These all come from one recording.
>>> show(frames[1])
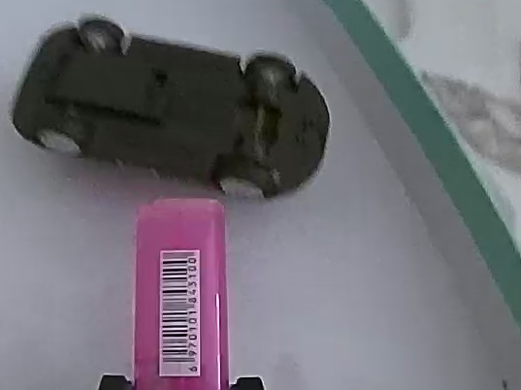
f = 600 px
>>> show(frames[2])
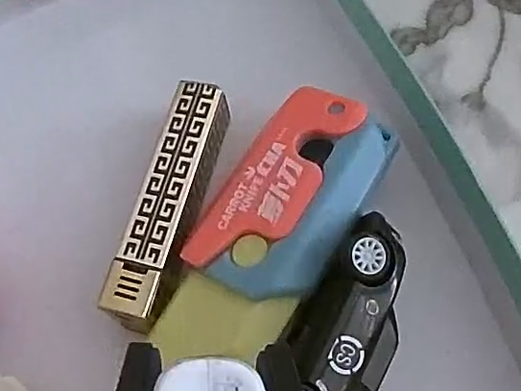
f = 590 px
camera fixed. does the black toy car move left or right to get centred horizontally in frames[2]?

Left.

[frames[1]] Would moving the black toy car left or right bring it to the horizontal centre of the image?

Right.

